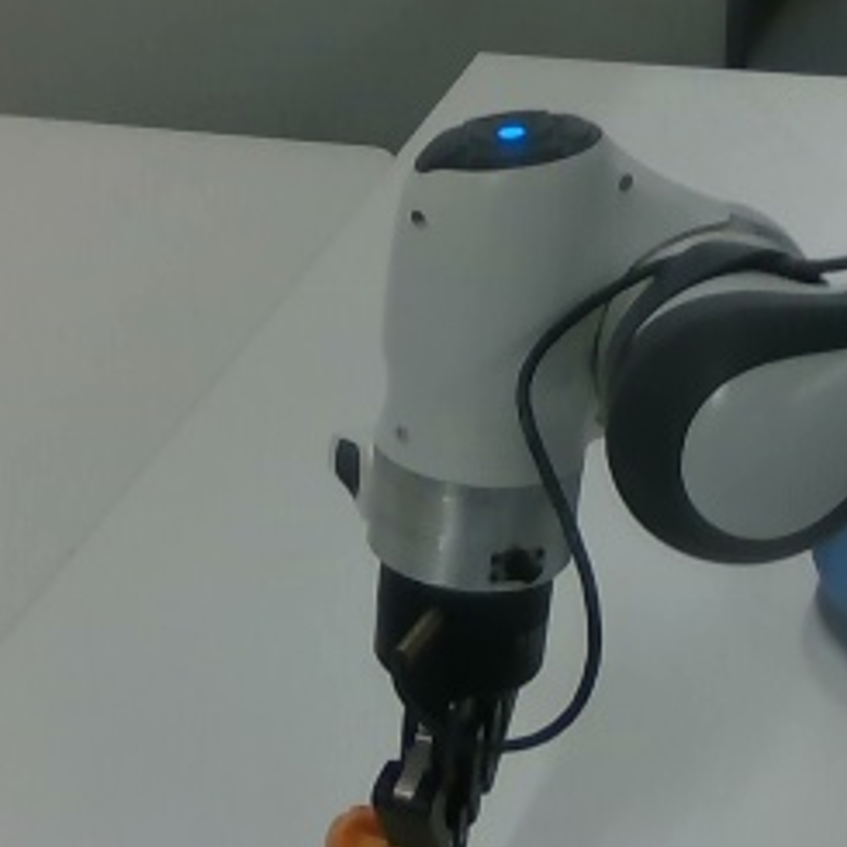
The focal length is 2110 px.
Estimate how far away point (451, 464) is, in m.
0.827
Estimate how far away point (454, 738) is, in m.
0.901
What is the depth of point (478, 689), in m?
0.881
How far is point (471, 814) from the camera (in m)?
0.959
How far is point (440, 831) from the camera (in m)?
0.913
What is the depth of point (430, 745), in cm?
89.4
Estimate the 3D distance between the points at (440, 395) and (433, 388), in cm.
0.4
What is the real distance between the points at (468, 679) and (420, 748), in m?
0.039
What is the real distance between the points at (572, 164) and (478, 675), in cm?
21.7
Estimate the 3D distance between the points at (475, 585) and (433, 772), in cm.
9.8
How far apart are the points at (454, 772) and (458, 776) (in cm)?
0.8
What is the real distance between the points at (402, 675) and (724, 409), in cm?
21.7
